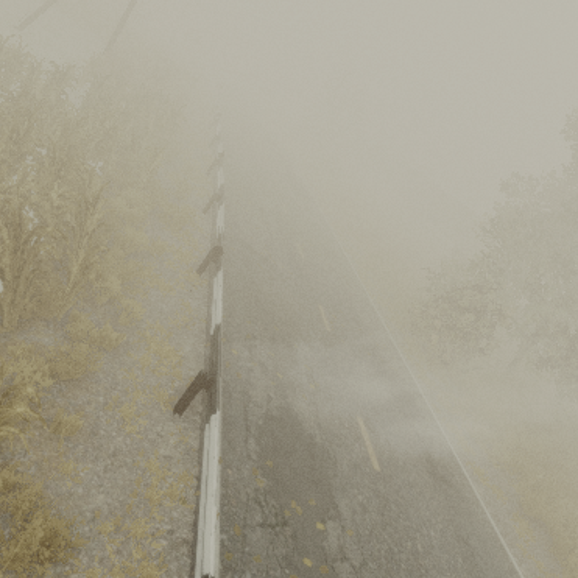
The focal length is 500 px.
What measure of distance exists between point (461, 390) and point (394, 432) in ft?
26.0

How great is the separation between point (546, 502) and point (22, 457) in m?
14.2

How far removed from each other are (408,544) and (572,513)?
8970 millimetres

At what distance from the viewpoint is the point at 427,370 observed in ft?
59.4

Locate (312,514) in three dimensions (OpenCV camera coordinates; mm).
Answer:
(399, 3524, 8351)

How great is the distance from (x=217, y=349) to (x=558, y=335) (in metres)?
15.6

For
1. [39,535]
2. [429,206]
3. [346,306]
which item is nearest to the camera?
[39,535]

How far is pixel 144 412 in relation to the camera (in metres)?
8.16

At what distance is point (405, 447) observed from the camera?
11945mm

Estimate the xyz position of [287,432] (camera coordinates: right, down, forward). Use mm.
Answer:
(1, 2627, 9726)

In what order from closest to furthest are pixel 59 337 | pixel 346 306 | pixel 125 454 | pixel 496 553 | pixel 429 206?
1. pixel 125 454
2. pixel 59 337
3. pixel 496 553
4. pixel 346 306
5. pixel 429 206

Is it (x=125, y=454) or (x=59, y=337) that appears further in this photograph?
(x=59, y=337)

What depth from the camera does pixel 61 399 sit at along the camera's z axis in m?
7.56

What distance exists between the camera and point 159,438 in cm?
806

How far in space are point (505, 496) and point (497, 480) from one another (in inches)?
21.5

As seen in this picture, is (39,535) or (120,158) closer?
(39,535)

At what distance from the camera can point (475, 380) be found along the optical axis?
1986 cm

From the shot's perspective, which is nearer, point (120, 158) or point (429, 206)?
point (120, 158)

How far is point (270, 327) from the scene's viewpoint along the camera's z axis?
12.8 m

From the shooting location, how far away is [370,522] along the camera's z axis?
899 cm

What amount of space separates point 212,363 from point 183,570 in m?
3.23
